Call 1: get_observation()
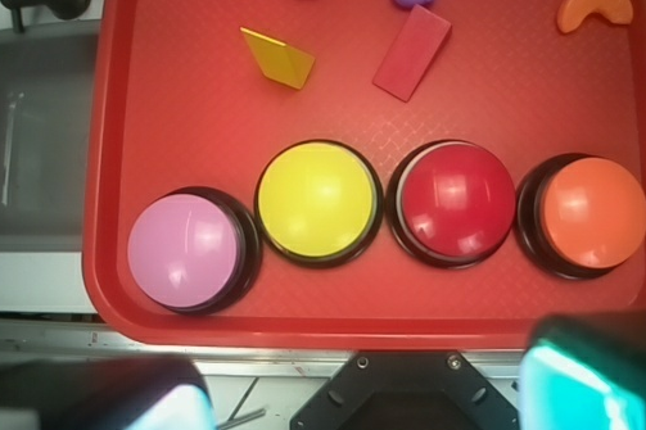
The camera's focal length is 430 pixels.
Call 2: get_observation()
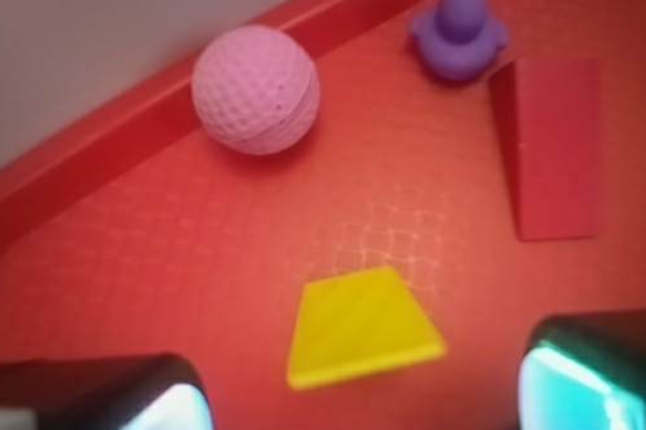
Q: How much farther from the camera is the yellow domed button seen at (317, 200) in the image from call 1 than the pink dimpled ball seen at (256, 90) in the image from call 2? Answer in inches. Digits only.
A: 5.7
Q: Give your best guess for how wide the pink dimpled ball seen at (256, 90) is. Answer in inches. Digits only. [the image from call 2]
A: 1.5
